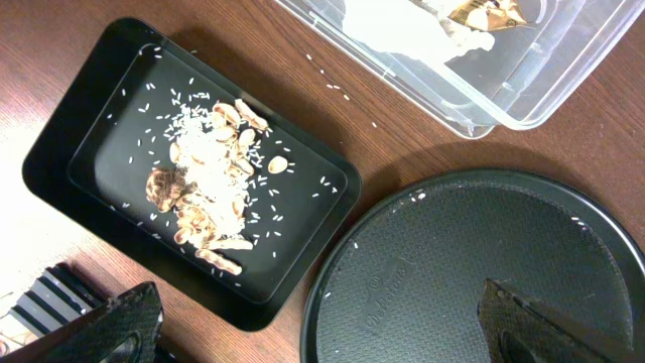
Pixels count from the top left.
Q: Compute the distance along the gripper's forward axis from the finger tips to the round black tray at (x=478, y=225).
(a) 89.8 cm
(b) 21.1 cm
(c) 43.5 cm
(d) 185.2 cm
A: b
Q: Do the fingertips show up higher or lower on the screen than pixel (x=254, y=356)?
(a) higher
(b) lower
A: a
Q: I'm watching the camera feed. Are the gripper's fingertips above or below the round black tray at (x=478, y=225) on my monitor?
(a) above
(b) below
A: b
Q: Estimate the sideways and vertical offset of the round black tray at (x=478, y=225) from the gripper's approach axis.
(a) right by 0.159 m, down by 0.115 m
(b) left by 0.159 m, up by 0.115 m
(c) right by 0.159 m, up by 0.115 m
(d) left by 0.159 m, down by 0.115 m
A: a
